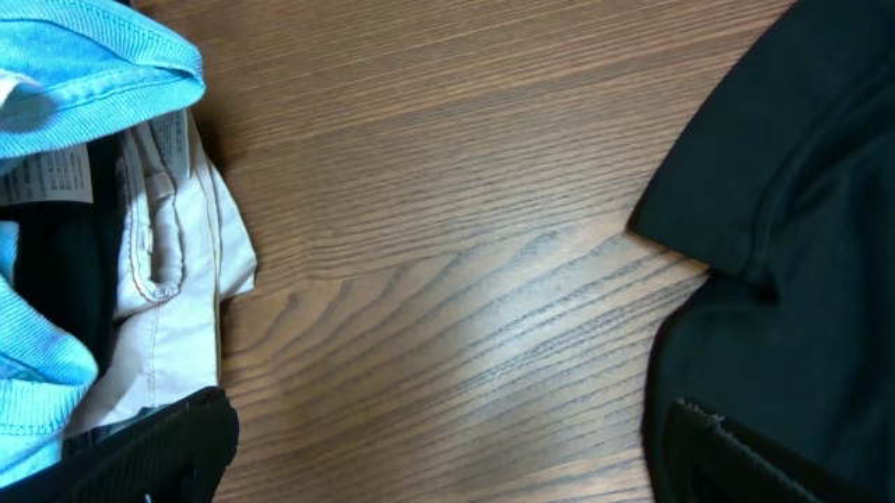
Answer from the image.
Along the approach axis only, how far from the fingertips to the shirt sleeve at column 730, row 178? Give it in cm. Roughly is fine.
17

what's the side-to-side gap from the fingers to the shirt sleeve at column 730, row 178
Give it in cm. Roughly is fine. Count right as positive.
16

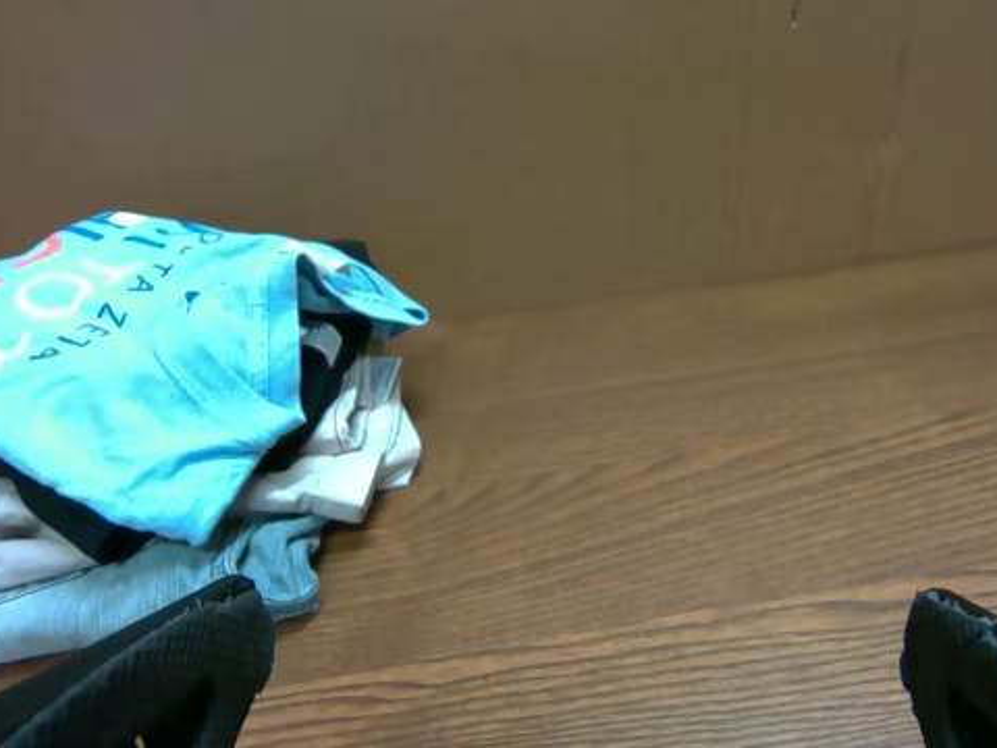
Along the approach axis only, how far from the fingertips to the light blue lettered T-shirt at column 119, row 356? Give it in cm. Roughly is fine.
23

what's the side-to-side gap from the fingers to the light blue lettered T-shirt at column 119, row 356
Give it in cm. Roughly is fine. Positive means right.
-23

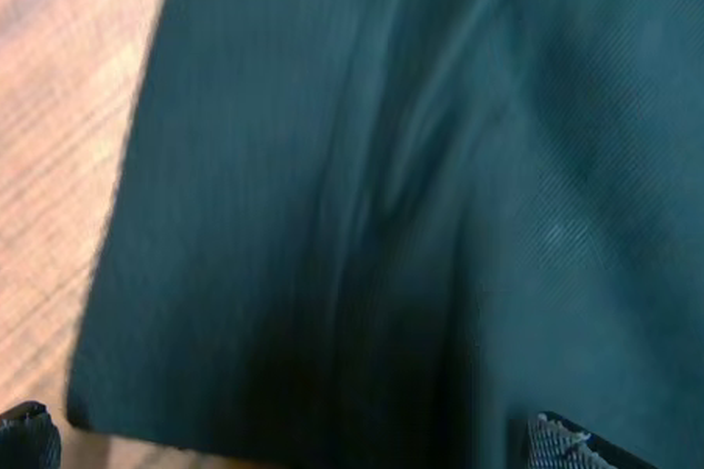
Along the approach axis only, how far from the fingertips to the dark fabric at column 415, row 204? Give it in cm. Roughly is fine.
4

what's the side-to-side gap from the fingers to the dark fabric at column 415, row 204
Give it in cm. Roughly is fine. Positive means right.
3

